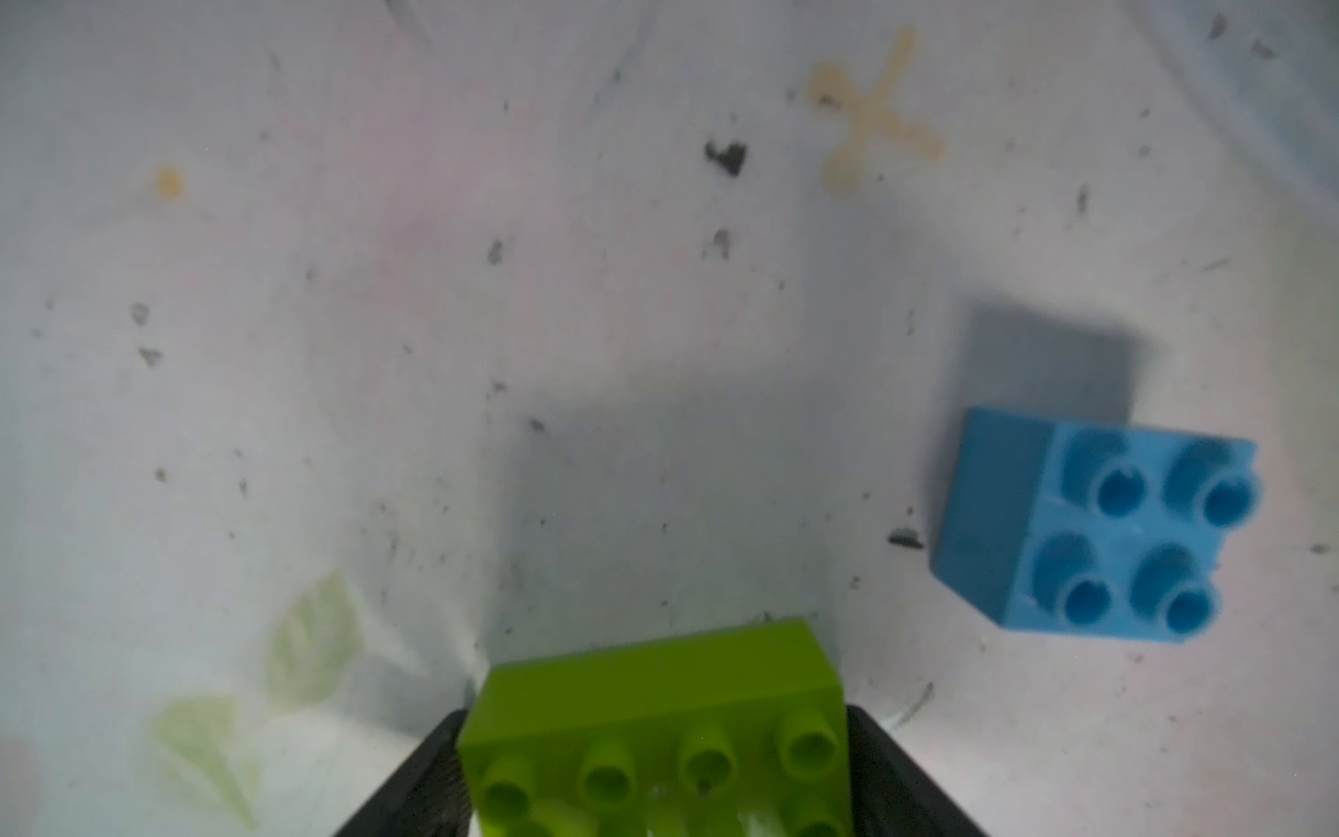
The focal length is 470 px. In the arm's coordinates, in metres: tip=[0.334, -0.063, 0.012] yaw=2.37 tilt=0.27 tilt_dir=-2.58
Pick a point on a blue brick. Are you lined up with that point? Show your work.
Blue brick: at (1093, 522)
Going straight down, the gripper lands at: (655, 713)
Gap right in the image ≈ 0.066 m
Gap up in the image ≈ 0.043 m
Image right, in the arm's axes = (cos(yaw), sin(yaw)) = (cos(2.37), sin(2.37)) = (-0.717, 0.697)
Image up, in the arm's axes = (-sin(yaw), cos(yaw)) = (-0.697, -0.717)
Move = gap right * image right + gap up * image up = 0.066 * (-0.717, 0.697) + 0.043 * (-0.697, -0.717) = (-0.077, 0.015) m
New position = tip + move = (0.334, -0.063) + (-0.077, 0.015) = (0.257, -0.048) m
Length of the move = sqrt((-0.077)^2 + 0.015^2) = 0.078 m
Lined up (within 0.02 m)? 0.078 >= 0.02, so no
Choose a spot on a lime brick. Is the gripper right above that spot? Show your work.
Lime brick: at (638, 671)
Going straight down, the gripper lands at: (655, 713)
Gap right in the image ≈ -0.003 m
Gap up in the image ≈ 0.015 m
Image right, in the arm's axes = (cos(yaw), sin(yaw)) = (cos(2.37), sin(2.37)) = (-0.717, 0.697)
Image up, in the arm's axes = (-sin(yaw), cos(yaw)) = (-0.697, -0.717)
Move = gap right * image right + gap up * image up = -0.003 * (-0.717, 0.697) + 0.015 * (-0.697, -0.717) = (-0.008, -0.013) m
New position = tip + move = (0.334, -0.063) + (-0.008, -0.013) = (0.326, -0.076) m
Length of the move = sqrt((-0.008)^2 + (-0.013)^2) = 0.015 m
Lined up (within 0.02 m)? 0.015 < 0.02, so yes
